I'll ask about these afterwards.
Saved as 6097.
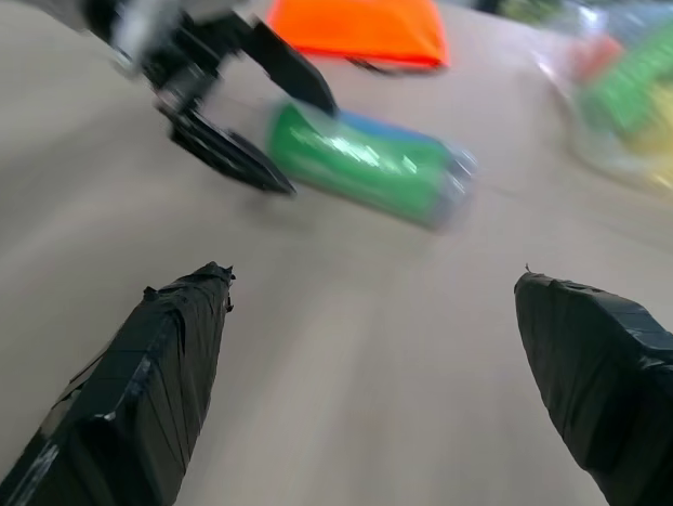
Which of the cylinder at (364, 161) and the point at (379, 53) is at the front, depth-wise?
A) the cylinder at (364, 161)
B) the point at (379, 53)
A
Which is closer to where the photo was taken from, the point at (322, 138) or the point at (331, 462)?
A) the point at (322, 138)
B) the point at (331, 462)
B
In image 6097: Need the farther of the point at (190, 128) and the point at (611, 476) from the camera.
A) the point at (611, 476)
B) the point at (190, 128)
B
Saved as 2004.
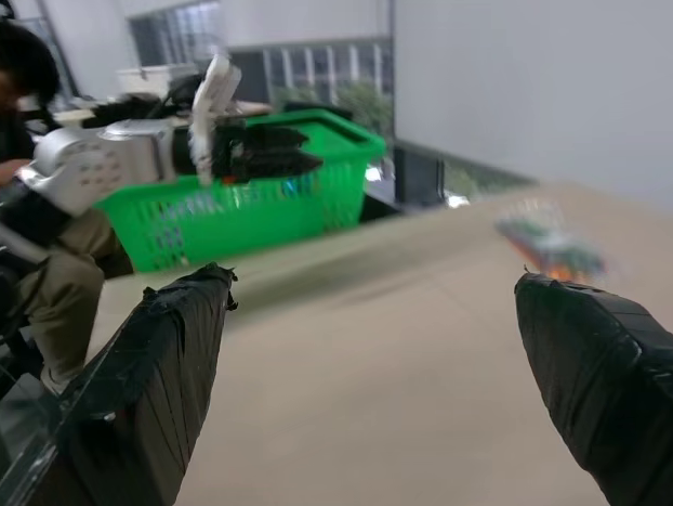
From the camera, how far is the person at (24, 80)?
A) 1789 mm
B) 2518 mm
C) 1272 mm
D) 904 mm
D
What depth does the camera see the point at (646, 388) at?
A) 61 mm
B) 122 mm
A
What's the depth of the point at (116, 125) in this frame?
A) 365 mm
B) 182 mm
A
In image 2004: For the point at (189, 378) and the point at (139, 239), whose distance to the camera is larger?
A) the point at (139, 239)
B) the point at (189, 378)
A
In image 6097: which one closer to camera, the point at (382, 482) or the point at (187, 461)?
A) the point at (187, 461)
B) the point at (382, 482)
A
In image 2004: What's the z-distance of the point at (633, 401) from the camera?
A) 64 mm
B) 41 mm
A
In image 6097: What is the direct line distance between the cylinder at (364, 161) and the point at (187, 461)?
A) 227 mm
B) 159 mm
A
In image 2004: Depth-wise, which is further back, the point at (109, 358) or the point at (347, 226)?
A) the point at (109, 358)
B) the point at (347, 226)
B
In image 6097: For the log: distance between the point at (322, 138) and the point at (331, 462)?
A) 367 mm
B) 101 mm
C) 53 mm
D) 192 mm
D
